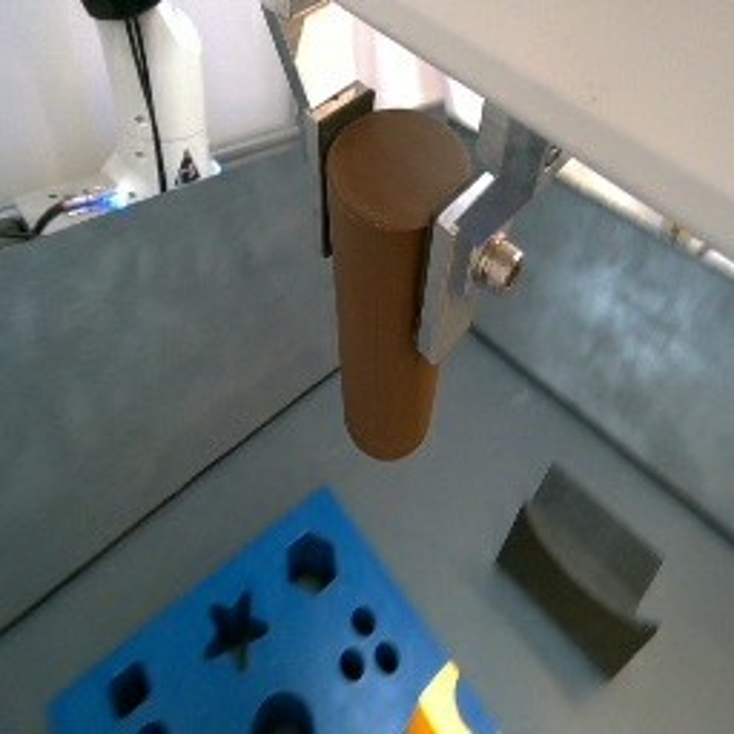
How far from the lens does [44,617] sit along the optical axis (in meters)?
0.36

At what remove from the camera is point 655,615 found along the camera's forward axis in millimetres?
435

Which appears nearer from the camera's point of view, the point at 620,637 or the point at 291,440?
the point at 620,637

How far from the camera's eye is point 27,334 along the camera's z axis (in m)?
0.37

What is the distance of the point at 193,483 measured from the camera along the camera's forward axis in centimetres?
45.1

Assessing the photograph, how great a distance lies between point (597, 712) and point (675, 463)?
0.27 metres

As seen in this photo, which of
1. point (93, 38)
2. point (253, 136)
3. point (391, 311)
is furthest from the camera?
point (253, 136)

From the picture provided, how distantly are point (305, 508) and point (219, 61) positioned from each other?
2.670ft

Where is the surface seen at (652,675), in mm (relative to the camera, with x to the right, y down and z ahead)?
(264, 206, 400)

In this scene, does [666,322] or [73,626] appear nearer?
[73,626]

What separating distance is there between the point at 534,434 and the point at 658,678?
0.725 feet

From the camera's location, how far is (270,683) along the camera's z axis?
1.014 ft

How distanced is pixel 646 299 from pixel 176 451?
57.4 cm

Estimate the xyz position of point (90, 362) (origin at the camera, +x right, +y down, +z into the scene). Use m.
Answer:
(-0.237, -0.005, 0.394)

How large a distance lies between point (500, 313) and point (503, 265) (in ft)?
1.83

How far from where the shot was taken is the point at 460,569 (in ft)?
1.43

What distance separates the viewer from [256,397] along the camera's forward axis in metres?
0.49

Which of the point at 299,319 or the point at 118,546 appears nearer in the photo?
the point at 118,546

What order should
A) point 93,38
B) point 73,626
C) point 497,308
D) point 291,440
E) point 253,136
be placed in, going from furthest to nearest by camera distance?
point 253,136
point 93,38
point 497,308
point 291,440
point 73,626

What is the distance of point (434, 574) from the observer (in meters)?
0.43

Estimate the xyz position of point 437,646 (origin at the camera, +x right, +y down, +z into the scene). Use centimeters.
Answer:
(6.0, 15.7, 33.9)

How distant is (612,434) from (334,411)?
0.35 meters

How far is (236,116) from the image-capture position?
39.07 inches
